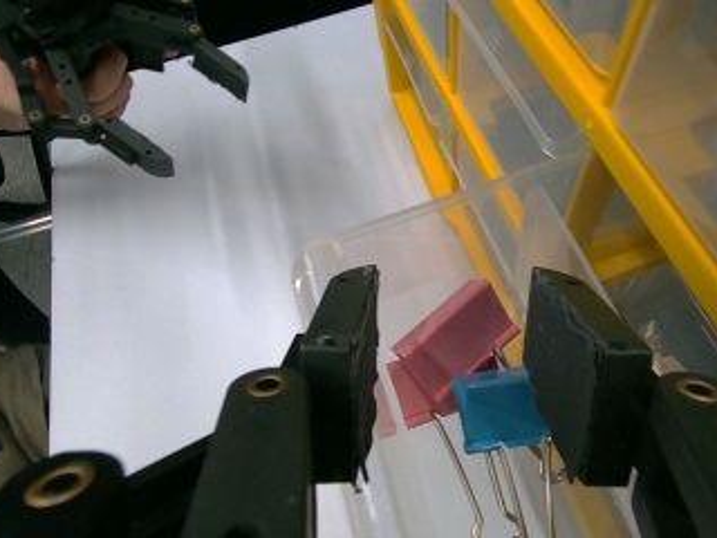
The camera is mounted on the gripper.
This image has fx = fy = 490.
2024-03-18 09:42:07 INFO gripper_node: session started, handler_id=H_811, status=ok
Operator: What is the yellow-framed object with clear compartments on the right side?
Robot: It is a storage organizer with clear plastic drawers.
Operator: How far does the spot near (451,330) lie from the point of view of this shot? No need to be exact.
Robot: 169 mm
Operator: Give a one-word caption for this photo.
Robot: Gripping
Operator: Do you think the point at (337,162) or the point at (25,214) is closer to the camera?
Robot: The point at (337,162)
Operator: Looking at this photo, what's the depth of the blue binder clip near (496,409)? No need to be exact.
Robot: 130 mm
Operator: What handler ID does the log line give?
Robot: H_811
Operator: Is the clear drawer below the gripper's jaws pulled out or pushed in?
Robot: The clear drawer is pulled out.
